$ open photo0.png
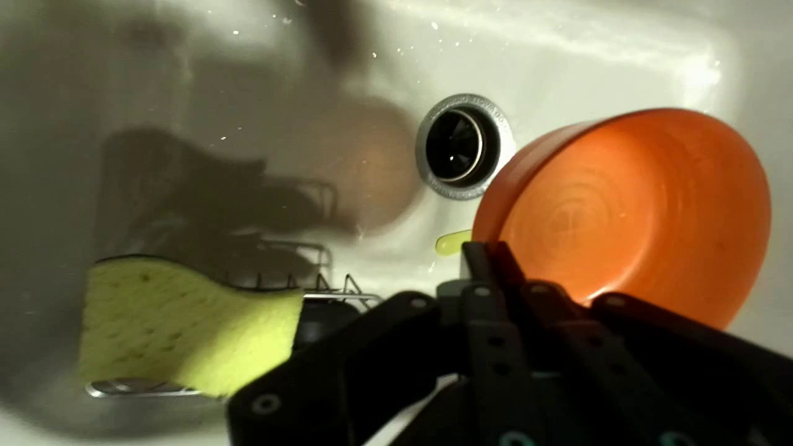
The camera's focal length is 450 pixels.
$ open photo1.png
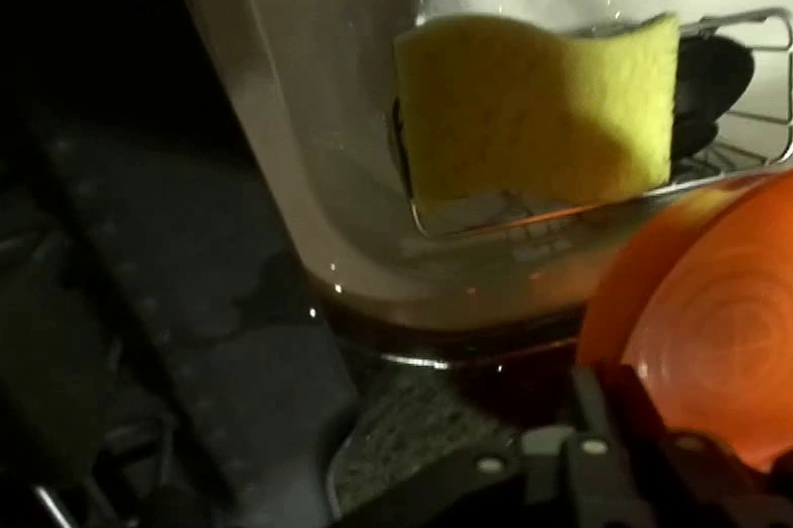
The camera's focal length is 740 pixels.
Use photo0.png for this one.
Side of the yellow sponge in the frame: left.
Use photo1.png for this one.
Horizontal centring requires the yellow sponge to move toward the left.
